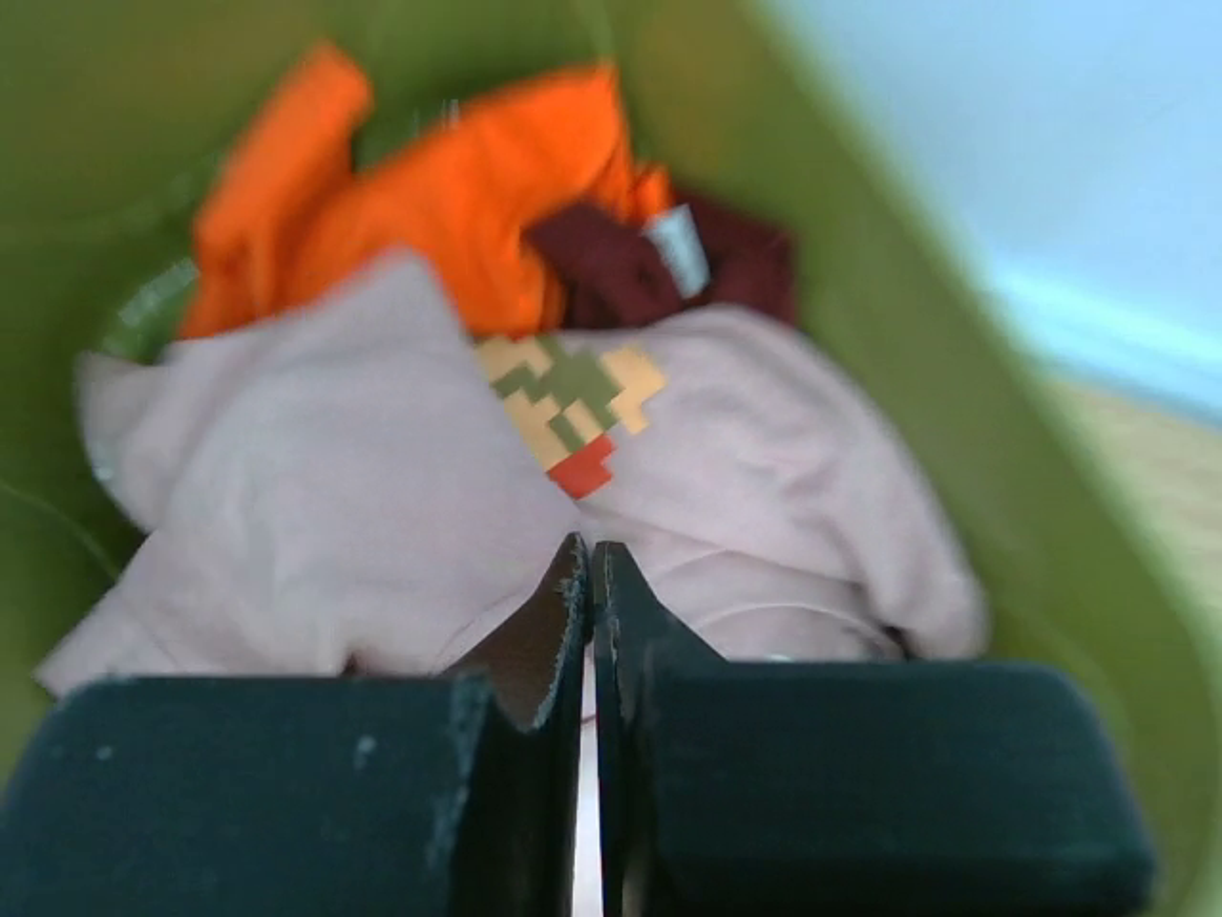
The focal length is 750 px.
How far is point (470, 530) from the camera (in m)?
0.232
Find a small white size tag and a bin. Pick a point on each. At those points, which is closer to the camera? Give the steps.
Small white size tag: at (673, 230), depth ~ 27.9 cm
Bin: at (125, 94), depth ~ 23.9 cm
Comparison: 23.9 < 27.9
Closer to the camera: bin
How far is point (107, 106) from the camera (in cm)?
23.7
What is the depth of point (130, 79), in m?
0.237
